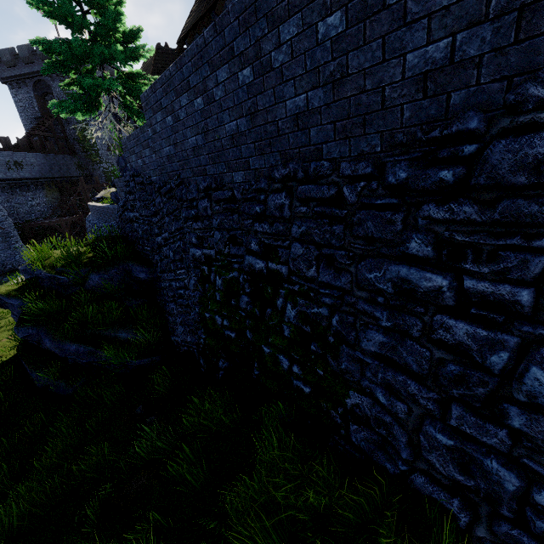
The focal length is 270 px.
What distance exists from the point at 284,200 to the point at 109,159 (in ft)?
153

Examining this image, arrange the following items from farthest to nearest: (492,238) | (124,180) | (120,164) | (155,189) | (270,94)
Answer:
(120,164)
(124,180)
(155,189)
(270,94)
(492,238)

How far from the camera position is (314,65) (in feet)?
9.73

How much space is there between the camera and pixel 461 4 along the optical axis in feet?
6.39

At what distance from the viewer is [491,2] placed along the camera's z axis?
6.01ft

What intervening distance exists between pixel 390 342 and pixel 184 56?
18.6 ft

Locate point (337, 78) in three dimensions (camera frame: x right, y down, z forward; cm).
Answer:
(67, -200, 282)

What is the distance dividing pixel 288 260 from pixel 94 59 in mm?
12614

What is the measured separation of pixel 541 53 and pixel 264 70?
111 inches

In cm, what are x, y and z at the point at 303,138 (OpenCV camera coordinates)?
(40, -166, 338)

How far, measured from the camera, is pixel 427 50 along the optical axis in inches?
85.7

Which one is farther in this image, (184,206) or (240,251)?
(184,206)

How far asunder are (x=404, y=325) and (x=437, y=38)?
2429mm

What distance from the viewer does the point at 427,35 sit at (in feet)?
7.05

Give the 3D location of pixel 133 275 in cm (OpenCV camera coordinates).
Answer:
(-467, 13, 920)

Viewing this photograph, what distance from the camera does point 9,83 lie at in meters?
35.8

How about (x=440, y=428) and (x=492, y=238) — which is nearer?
(x=492, y=238)

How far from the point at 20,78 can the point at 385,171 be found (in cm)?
5292

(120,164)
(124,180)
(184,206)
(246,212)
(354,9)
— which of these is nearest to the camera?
(354,9)

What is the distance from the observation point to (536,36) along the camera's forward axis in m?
1.73

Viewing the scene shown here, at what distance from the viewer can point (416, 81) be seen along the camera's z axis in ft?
7.54

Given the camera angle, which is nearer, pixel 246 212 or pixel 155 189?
pixel 246 212

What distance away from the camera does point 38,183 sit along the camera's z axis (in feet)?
102
